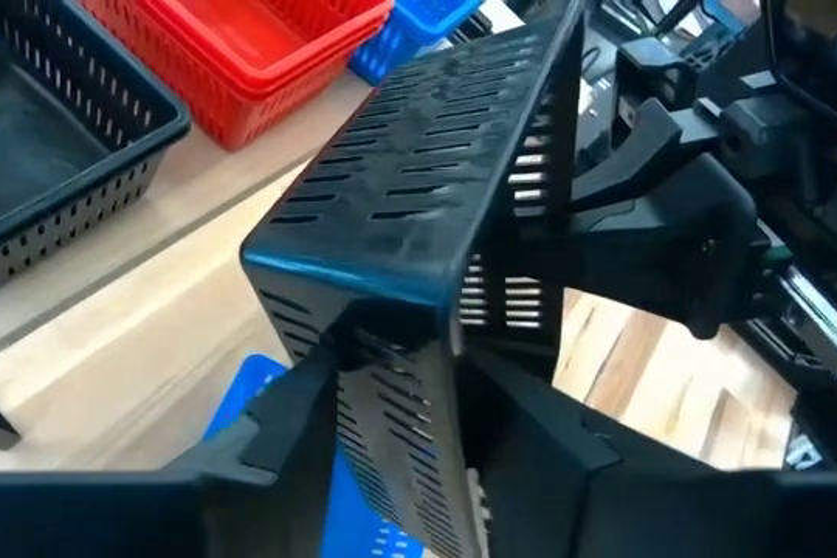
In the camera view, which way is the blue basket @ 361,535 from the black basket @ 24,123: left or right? right
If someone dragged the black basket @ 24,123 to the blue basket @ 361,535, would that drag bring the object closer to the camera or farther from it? farther
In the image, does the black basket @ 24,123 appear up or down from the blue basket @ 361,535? up
